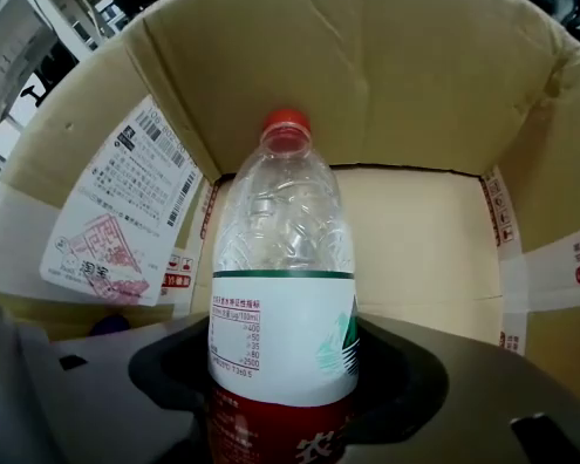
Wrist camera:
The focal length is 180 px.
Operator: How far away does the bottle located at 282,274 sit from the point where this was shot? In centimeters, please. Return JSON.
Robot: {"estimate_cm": 5.0}
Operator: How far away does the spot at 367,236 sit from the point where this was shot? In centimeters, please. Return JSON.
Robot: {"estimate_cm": 12.8}
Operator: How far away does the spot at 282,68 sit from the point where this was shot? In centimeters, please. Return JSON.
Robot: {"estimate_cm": 8.0}
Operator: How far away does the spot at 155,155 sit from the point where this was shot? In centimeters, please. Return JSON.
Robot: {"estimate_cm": 9.0}
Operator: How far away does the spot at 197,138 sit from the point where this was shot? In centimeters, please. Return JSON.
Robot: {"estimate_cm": 12.1}
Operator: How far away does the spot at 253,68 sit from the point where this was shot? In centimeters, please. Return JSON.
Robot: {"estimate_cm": 8.0}
